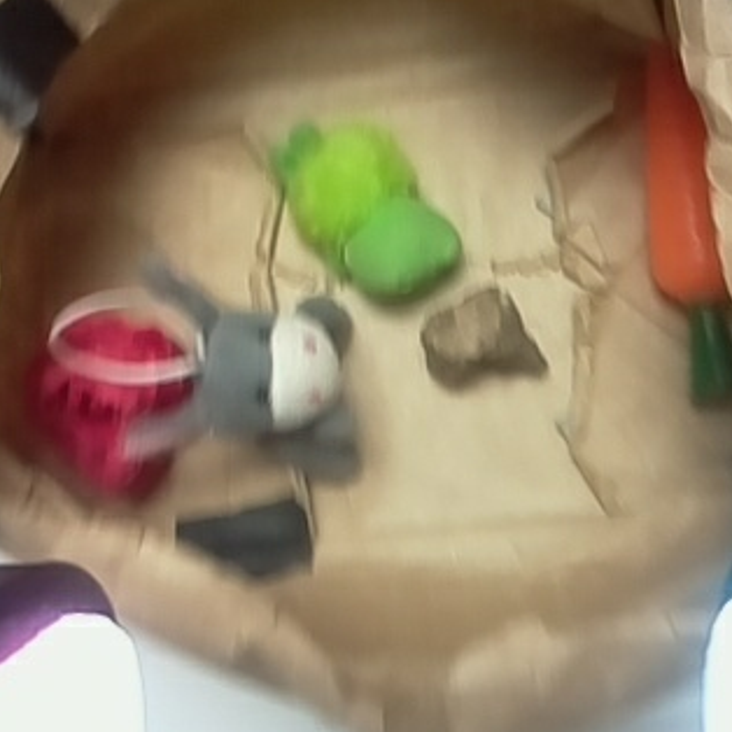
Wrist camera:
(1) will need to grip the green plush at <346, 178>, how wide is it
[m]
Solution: 0.044 meters.
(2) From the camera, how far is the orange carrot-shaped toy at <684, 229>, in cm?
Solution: 24.4 centimeters.
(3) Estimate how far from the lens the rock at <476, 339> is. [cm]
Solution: 25.1 centimeters.
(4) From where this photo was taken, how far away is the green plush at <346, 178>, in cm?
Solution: 25.9 centimeters.
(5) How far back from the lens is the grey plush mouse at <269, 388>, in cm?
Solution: 21.9 centimeters.
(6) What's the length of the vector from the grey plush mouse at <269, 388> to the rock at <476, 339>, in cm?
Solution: 7.2 centimeters.
